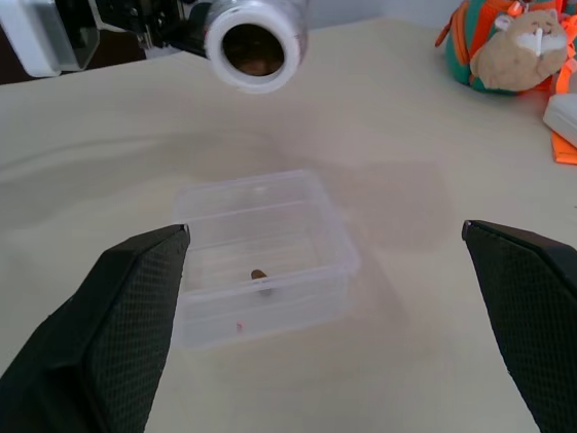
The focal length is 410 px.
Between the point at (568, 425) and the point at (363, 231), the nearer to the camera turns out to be the point at (568, 425).
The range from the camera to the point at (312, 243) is 11.3 inches.
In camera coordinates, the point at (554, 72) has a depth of 16.2 inches.
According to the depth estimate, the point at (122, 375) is 2.6 inches from the camera.
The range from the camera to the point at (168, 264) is 3.5 inches.
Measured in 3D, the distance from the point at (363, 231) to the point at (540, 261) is 8.9 inches.
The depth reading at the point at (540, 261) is 2.8 inches.
